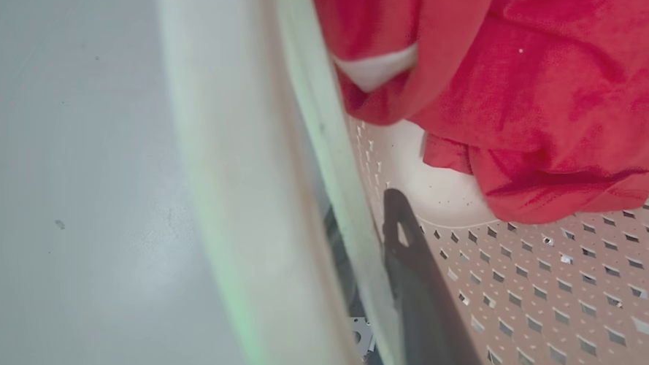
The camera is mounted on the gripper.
The range from the camera to point (x=87, y=36) is 44.0 cm.
The range from the camera to point (x=593, y=129) is 18.7 cm.
The range from the camera to point (x=638, y=187) is 20.6 cm.
The range from the camera to point (x=631, y=125) is 17.9 cm.
